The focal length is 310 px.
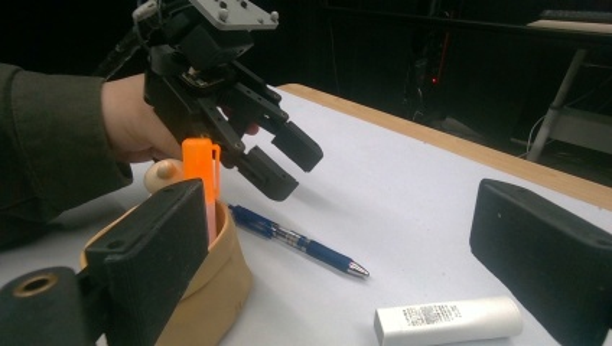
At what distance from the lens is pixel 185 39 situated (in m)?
0.198

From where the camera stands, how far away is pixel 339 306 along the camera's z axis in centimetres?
22.4

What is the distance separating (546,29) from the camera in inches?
34.92

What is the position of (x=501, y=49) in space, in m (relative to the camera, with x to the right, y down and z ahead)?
(1.002, -0.637, 1.589)

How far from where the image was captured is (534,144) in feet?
4.781

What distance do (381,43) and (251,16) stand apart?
1404 millimetres

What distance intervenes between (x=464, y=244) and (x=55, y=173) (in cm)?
33.7

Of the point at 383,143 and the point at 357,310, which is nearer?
the point at 357,310

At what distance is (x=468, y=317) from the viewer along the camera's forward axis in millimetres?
194

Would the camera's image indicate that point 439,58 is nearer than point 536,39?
No

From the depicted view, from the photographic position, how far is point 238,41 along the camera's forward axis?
215 mm

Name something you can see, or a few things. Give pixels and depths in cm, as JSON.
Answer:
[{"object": "tube", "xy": [449, 322], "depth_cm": 19.2}]

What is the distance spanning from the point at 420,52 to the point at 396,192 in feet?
6.243

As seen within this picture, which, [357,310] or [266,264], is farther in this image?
[266,264]

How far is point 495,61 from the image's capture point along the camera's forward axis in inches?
64.38

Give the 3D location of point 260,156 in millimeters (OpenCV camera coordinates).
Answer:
(-31, -12, 217)

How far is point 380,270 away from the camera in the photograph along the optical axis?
0.828ft

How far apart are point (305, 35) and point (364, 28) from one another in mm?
274
